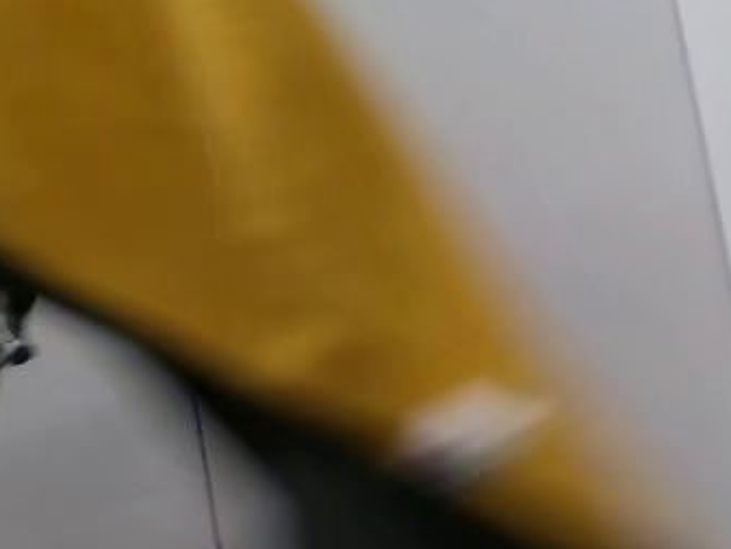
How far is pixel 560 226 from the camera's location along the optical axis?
856 millimetres

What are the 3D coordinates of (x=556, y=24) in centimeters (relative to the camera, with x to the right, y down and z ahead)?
(12.7, -16.6, 87.7)

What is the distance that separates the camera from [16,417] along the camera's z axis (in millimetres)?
713

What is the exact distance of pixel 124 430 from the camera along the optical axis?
73.1 centimetres

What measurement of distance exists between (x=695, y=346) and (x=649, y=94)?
0.568 ft

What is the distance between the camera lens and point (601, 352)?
33.53 inches

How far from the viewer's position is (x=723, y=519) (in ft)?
2.82

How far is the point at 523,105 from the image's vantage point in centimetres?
86.0

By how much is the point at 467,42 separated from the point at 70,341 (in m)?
0.32

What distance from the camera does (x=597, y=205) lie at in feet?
2.85

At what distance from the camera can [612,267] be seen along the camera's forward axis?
86.5 cm

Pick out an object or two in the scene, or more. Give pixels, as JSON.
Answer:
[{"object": "towel", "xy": [209, 181]}]

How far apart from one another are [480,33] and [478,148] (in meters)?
0.08

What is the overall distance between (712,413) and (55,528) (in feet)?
1.42

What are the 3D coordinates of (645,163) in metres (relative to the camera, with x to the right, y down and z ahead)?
(0.188, -0.074, 0.886)
